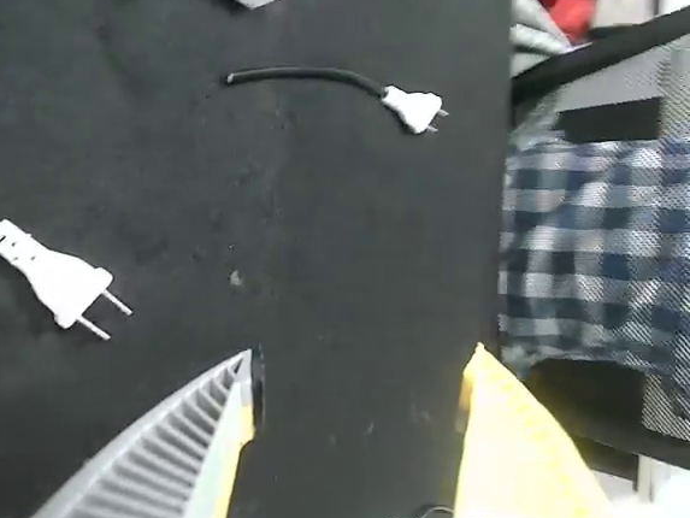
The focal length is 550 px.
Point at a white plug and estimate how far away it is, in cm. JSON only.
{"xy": [416, 109], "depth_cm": 33.6}
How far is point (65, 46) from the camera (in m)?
0.185
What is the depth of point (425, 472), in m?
0.368
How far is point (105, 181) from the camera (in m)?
0.197
